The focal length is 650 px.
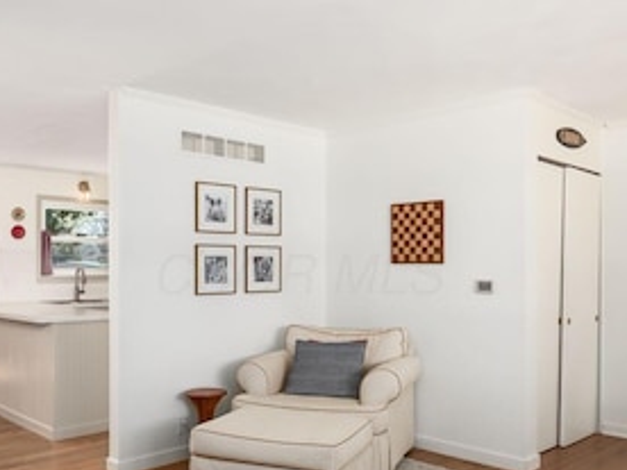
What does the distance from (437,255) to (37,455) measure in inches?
121

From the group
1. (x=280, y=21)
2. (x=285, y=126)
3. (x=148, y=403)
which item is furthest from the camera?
(x=285, y=126)

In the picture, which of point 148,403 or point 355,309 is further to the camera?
point 355,309

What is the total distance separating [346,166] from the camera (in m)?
5.19

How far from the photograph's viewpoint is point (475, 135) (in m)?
4.39

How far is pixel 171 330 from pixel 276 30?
6.88 feet

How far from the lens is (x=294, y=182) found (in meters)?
5.10

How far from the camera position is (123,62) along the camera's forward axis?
11.6 ft

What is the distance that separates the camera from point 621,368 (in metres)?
4.90

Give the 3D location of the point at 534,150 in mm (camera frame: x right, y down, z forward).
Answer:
(1403, -522, 4202)

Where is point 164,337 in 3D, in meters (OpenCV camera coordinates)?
(-0.97, 0.67, 4.19)

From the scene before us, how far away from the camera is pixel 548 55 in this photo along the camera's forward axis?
3477 mm

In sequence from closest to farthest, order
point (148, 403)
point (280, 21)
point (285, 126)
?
point (280, 21), point (148, 403), point (285, 126)

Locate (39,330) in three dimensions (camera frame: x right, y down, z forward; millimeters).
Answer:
(-2107, 742, 4933)

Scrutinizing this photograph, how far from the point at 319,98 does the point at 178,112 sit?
3.04 ft

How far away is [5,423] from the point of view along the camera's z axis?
5.22 meters

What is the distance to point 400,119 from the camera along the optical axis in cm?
481

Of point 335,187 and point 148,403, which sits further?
point 335,187

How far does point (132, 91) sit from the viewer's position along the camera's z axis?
4048mm

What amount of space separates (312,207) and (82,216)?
3869 millimetres

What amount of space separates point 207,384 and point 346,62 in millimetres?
2342

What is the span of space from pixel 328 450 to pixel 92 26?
2.26 m
